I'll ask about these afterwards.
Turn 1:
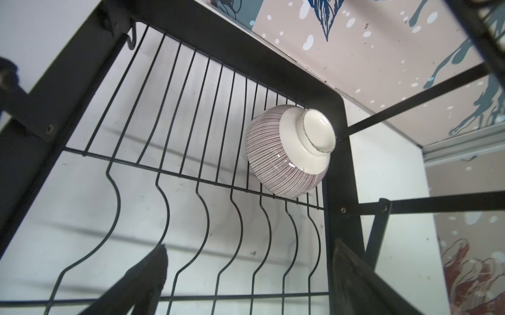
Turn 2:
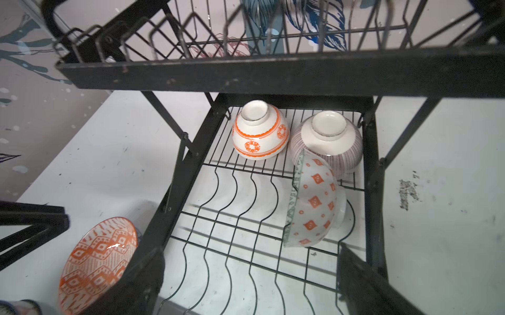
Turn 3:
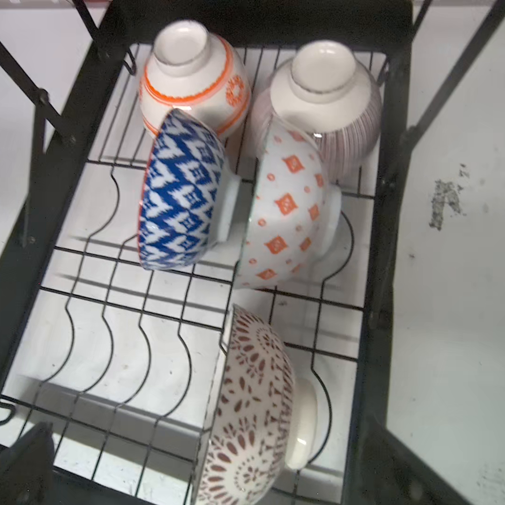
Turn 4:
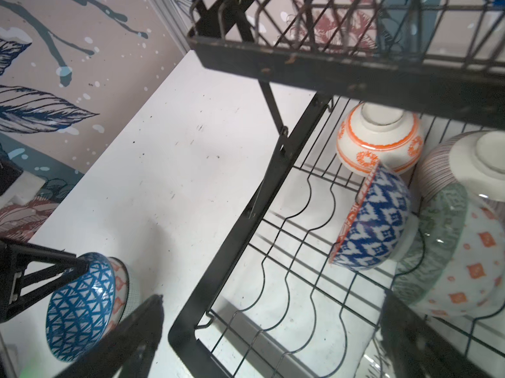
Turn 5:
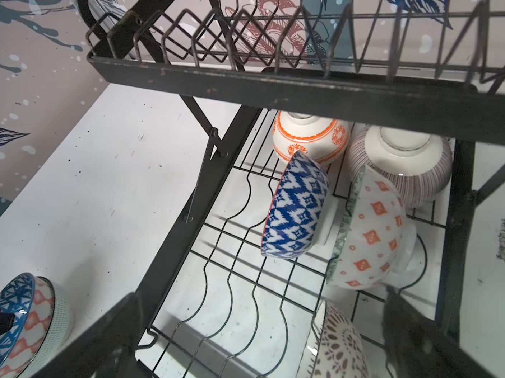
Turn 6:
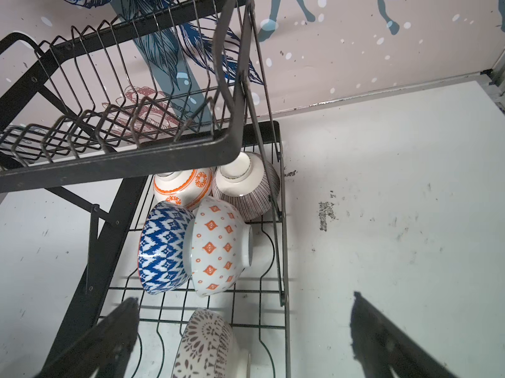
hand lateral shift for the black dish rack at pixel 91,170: left: 3.7 inches
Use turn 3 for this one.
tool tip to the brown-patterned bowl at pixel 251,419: 2.4 inches
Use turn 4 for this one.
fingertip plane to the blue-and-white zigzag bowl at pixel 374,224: 3.4 inches
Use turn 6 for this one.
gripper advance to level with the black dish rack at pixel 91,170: 2.4 inches
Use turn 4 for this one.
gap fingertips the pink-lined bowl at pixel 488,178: 9.5 inches
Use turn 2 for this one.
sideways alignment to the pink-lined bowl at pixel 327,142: right: 4.3 inches
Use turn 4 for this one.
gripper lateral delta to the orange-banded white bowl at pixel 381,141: right: 5.2 inches
